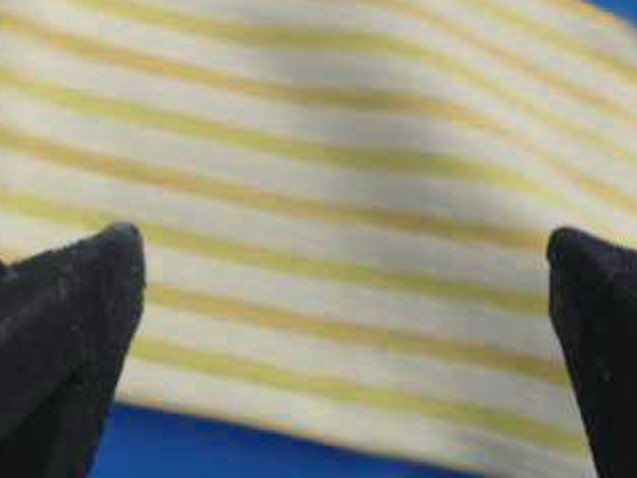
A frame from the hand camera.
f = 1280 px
(1) Where in the image do you see the rectangular thin yellow-and-white checked towel, and how far from the camera (in metres)? Not visible? Then just say missing.
Solution: (x=177, y=123), 0.294 m
(2) Is the tape @ (x=278, y=265) more distant from the camera than 0.37 m? Not visible? Then just say missing.
Solution: missing
(3) What is the distance between the camera and the point at (x=33, y=53) (metres)?
Solution: 0.294 m
